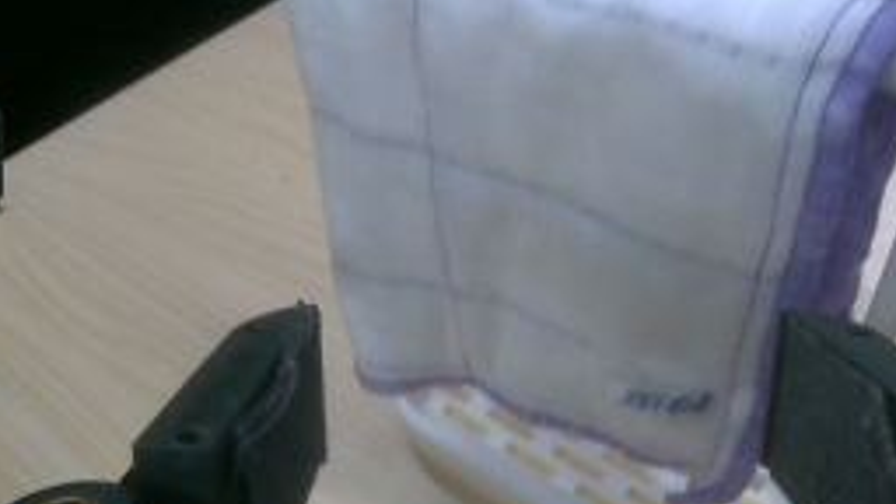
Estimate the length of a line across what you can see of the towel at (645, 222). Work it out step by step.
Real span ≈ 13.3 cm
Endpoints: (319, 169), (861, 258)
Span in pixels = √((861 − 319)² + (258 − 169)²) = 549 px
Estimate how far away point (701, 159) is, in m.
0.140
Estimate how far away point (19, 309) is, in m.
0.396
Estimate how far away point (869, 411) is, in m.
0.078
